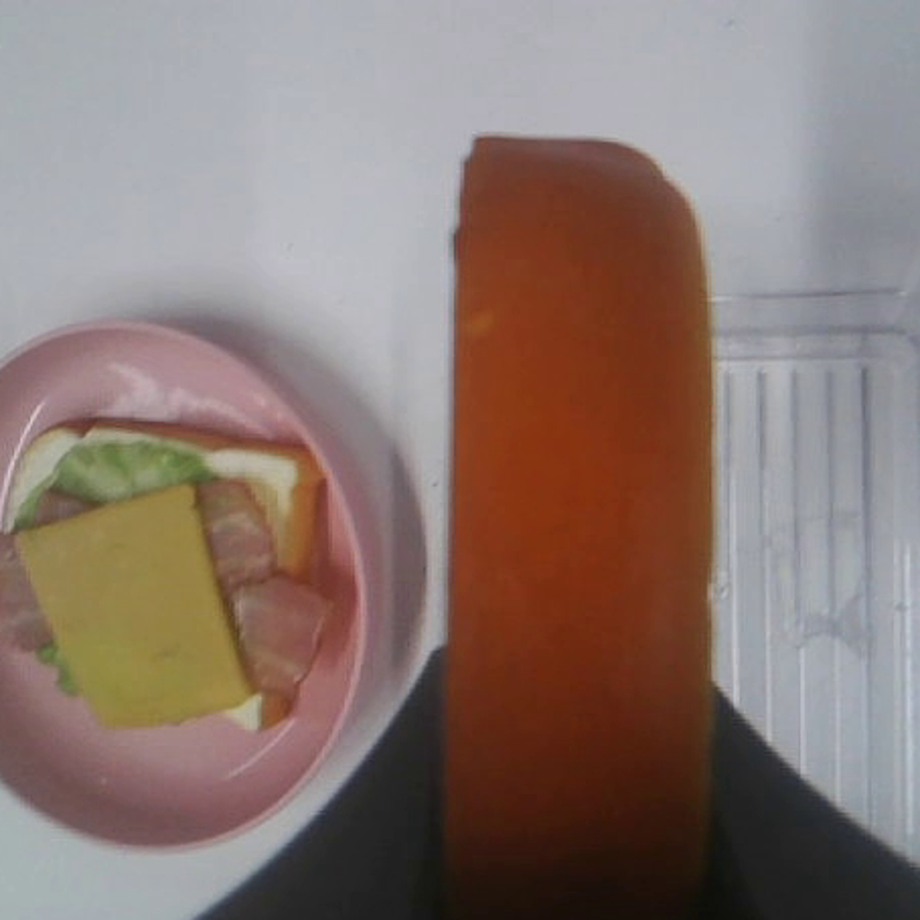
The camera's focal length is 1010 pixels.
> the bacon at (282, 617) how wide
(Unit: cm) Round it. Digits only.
3
